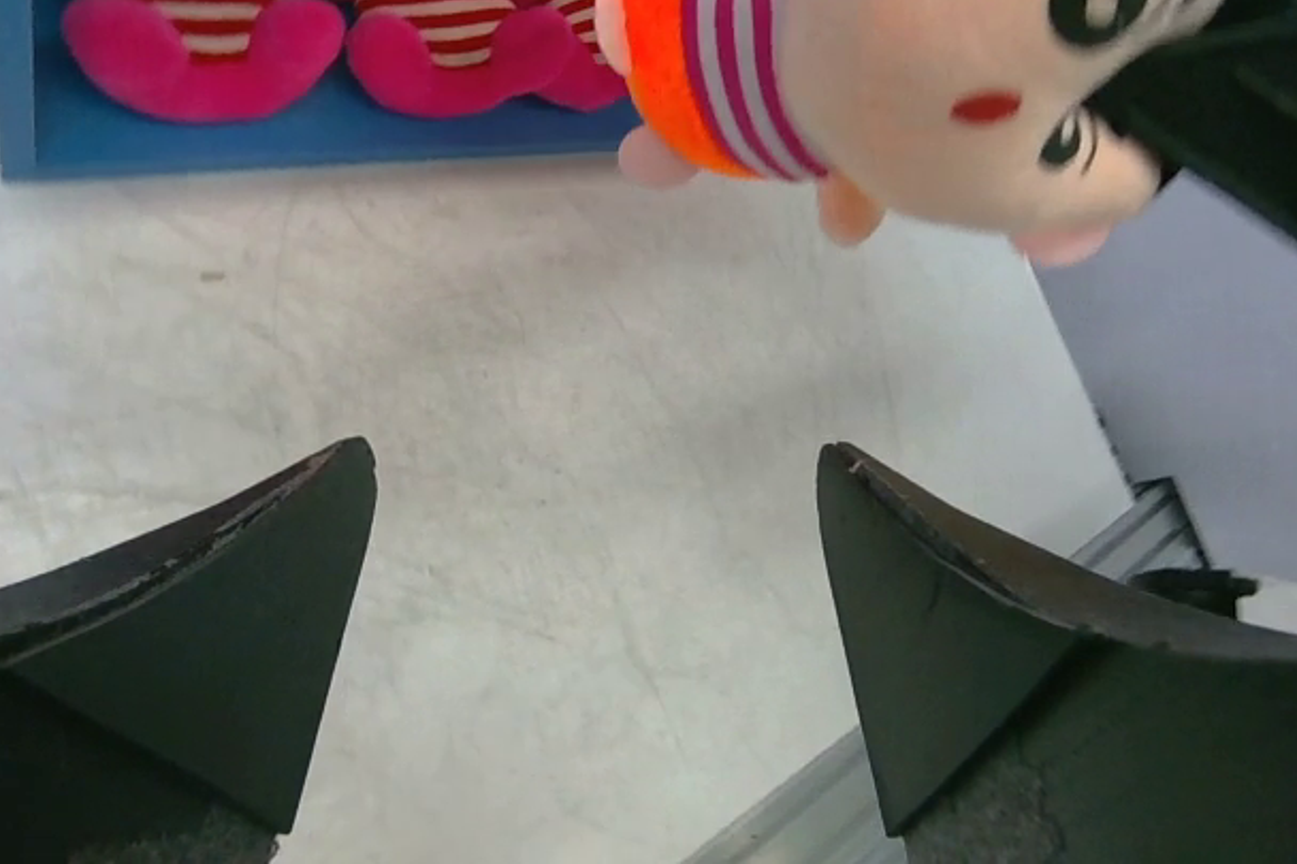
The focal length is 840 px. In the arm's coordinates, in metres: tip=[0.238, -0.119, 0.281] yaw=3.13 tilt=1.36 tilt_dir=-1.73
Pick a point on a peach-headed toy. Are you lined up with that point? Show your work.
Peach-headed toy: pixel (956, 41)
Going straight down, the gripper lands at: (277, 617)
Gap right in the image ≈ 0.061 m
Gap up in the image ≈ 0.094 m
Image right, in the arm's axes = (cos(yaw), sin(yaw)) = (cos(3.13), sin(3.13)) = (-1.000, 0.012)
Image up, in the arm's axes = (-sin(yaw), cos(yaw)) = (-0.012, -1.000)
Move = gap right · image right + gap up · image up = 0.061 · (-1.000, 0.012) + 0.094 · (-0.012, -1.000) = (-0.062, -0.093) m
Target = tip + move = (0.238, -0.119) + (-0.062, -0.093) = (0.176, -0.212) m
Length of the move = √((-0.062)² + (-0.093)²) = 0.112 m
Lined up (within 0.02 m)? 0.112 ≥ 0.02, so no
